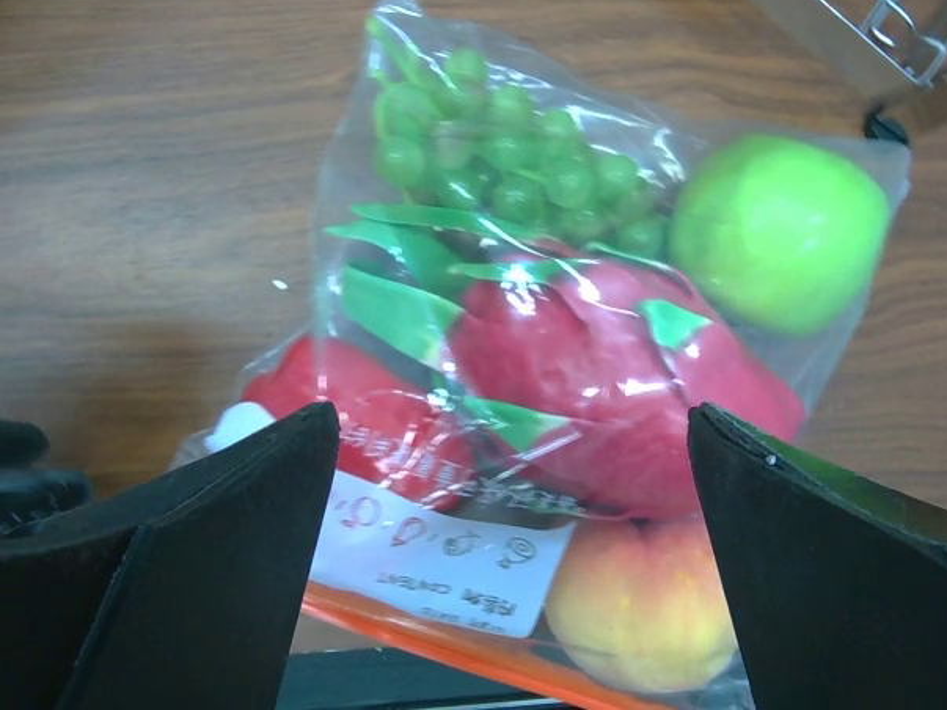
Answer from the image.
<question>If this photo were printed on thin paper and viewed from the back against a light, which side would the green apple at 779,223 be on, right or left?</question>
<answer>left</answer>
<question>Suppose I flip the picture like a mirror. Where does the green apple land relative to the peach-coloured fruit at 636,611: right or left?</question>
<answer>left</answer>
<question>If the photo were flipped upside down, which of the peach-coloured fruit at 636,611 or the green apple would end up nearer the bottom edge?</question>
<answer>the green apple</answer>
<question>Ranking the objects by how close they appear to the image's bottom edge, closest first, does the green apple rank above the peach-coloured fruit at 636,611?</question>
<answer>no</answer>
